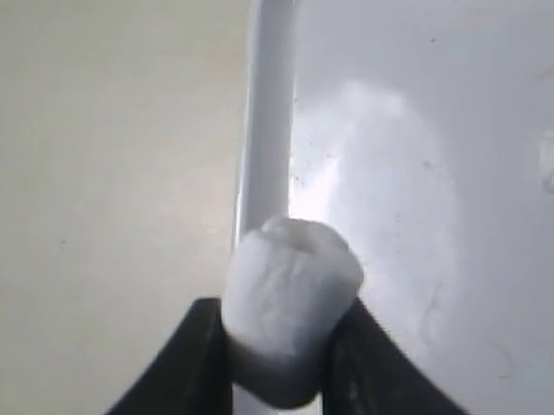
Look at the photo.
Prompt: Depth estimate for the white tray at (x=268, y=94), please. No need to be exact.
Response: Around 28 centimetres.

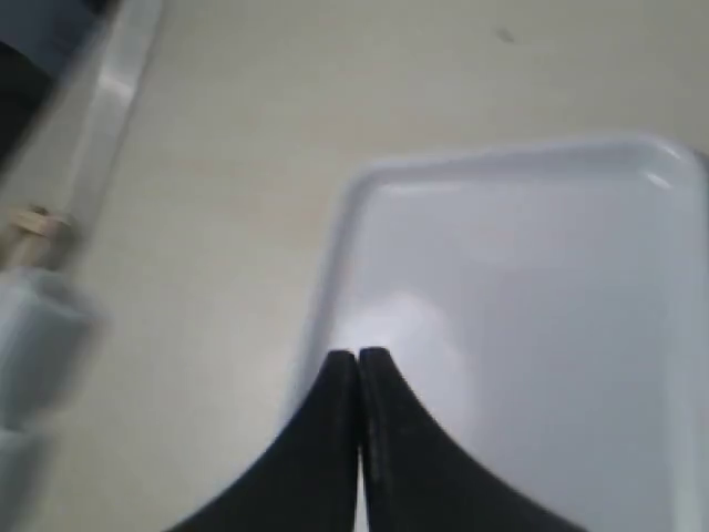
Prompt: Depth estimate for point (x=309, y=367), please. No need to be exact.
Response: Around 31 centimetres.

